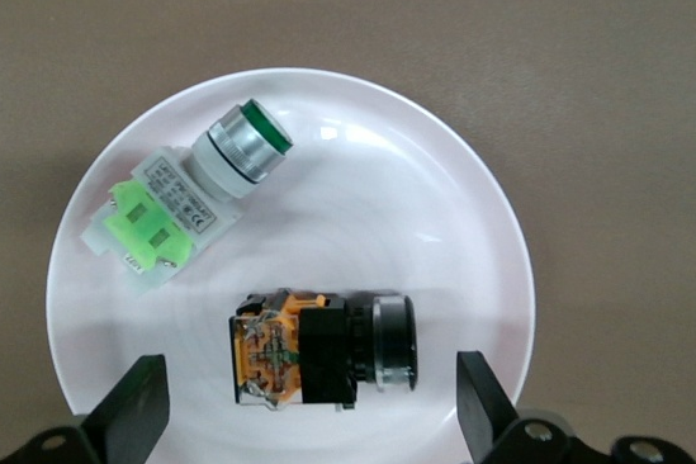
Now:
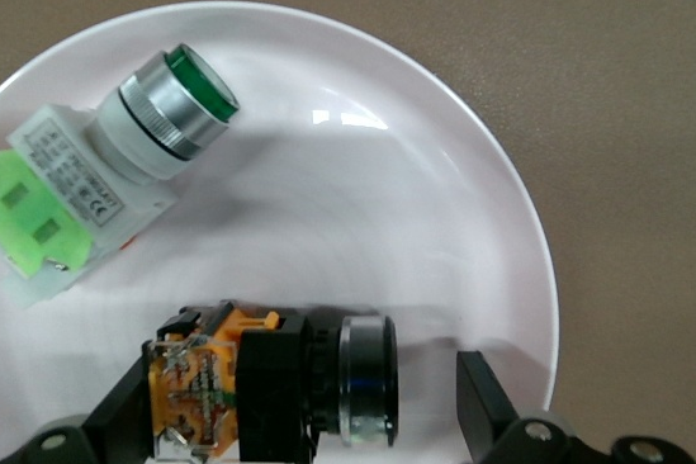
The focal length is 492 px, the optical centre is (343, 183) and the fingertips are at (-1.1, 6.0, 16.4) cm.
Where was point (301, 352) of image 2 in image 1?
[344, 322]
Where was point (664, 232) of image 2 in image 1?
[617, 227]
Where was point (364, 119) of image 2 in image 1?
[382, 147]
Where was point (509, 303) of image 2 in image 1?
[497, 287]
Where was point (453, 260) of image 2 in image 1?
[454, 253]
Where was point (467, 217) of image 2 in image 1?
[464, 220]
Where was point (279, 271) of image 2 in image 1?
[322, 265]
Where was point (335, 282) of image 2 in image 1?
[365, 271]
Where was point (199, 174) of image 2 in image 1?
[260, 193]
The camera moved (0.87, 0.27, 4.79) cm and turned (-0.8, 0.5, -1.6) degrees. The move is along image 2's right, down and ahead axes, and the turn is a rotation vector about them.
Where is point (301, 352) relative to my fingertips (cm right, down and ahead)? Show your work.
Match in image 1: (344, 322)
Lens distortion: small
Without the rotation = (344, 322) rotated by (0.8, -0.5, 1.6) degrees = (336, 315)
Disparity in y = 315 - 352 = -37 px
Pixels from centre = 315 - 183 = 132 px
Depth = (focal length * move down - pixels from centre * move ahead) / disparity = (492 * 0.27 - 132 * 4.79) / (-37) = (132.84 - 632.28) / (-37) = -499.44 / (-37) = 13.5 cm
Right of the camera = (x - centre x) * depth / focal length = (301 - 343) * 13.5 / 492 = -1.2 cm
Down from the camera = (y - centre y) * depth / focal length = (352 - 183) * 13.5 / 492 = 4.6 cm
Offset = (right, down, depth) - fingertips = (-1.2, 4.6, 13.5) - (-1.1, 6.0, 16.4) = (-0.1, -1.4, -2.9) cm
If I closed now, would that point be between the fingertips? maybe
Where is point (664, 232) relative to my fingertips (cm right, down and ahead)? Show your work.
Match in image 1: (617, 227)
Lens distortion: small
Without the rotation = (617, 227) rotated by (0.8, -0.5, 1.6) degrees = (610, 227)
Disparity in x = 610 - 664 = -54 px
Pixels from centre = 610 - 343 = 267 px
Depth = (focal length * move right - pixels from centre * move ahead) / disparity = (492 * 0.87 - 267 * 4.79) / (-54) = (428.04 - 1278.93) / (-54) = -850.89 / (-54) = 15.8 cm
Right of the camera = (x - centre x) * depth / focal length = (664 - 343) * 15.8 / 492 = 10.3 cm
Down from the camera = (y - centre y) * depth / focal length = (232 - 183) * 15.8 / 492 = 1.6 cm
Offset = (right, down, depth) - fingertips = (10.3, 1.6, 15.8) - (-1.1, 6.0, 16.4) = (11.4, -4.4, -0.6) cm
If I closed now, would that point be between the fingertips? no
